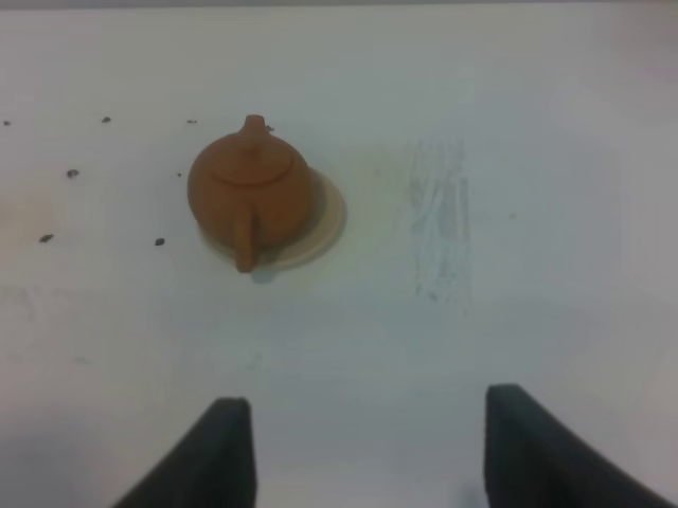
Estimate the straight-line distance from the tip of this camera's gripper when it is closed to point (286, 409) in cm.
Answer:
27.4

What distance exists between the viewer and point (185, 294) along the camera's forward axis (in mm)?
439

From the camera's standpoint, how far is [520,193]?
0.484m

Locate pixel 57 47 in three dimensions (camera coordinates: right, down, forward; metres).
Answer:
(-0.275, -0.202, 0.632)

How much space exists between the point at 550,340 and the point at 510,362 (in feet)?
0.102

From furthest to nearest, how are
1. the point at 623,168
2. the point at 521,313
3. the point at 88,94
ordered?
the point at 88,94, the point at 623,168, the point at 521,313

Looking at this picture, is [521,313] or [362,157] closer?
[521,313]

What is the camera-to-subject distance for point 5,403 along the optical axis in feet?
1.295

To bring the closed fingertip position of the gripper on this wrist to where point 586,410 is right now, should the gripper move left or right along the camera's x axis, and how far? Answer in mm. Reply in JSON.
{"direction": "right", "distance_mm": 139}

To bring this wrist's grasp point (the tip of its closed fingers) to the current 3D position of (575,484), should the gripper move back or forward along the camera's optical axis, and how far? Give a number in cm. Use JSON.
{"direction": "back", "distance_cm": 3.8}

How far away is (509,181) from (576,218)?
2.23 inches

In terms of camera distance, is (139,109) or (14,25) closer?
(139,109)

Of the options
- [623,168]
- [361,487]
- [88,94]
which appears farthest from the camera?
[88,94]

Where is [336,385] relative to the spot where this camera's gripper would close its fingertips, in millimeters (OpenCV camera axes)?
(-5, 50, 272)

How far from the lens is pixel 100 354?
0.413m

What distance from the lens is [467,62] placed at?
0.591 metres

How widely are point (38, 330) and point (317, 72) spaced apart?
0.324 meters

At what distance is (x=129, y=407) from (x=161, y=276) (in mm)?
97

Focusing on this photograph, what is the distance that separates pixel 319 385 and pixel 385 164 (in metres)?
0.197

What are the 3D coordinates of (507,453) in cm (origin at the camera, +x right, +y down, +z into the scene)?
(2.7, 3.2, 10.4)

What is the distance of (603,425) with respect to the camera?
370 mm

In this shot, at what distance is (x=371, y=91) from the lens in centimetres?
56.9

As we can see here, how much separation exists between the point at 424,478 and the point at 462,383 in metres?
0.063

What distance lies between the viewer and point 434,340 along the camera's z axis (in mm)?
409

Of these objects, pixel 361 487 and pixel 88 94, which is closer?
pixel 361 487

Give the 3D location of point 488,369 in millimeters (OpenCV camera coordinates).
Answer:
(90, 70, 395)

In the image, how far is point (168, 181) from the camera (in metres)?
0.508
